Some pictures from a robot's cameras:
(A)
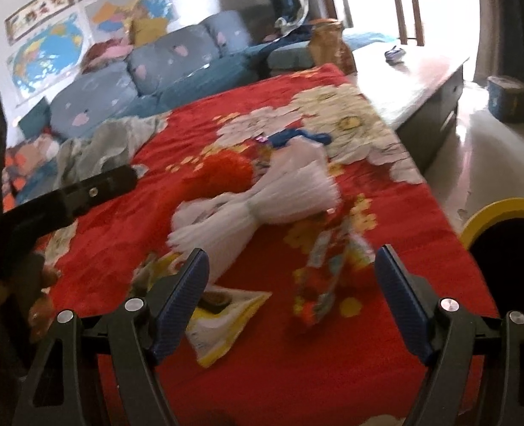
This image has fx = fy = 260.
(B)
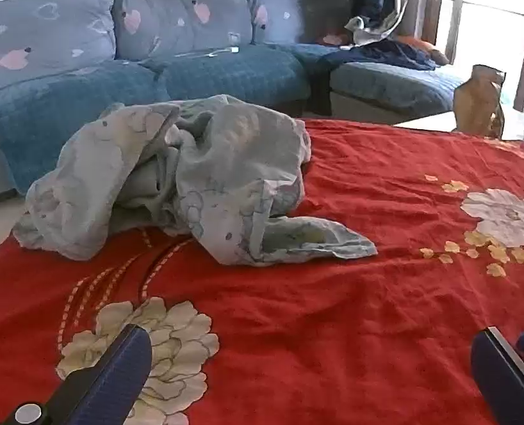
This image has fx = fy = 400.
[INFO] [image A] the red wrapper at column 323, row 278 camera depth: 6.9 inches
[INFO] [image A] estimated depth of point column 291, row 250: 9.3 inches
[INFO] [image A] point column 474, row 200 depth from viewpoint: 32.4 inches
